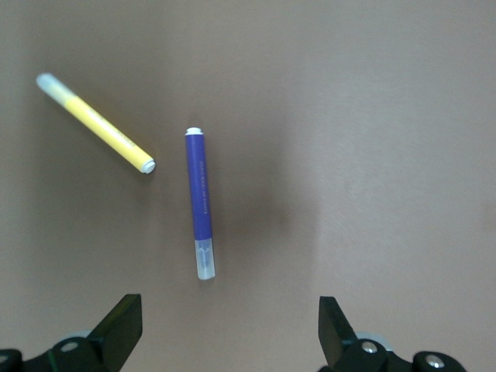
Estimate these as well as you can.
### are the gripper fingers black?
Yes, they're black.

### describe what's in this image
Two capped markers, one yellow and one blue-purple, lie on a plain greyish-beige surface, with two black gripper fingers at the bottom edge.

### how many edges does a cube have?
12 edges

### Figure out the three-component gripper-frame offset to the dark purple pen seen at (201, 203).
left 32 millimetres, then up 42 millimetres, then forward 99 millimetres

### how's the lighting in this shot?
Dim and soft, with diffuse shadows.

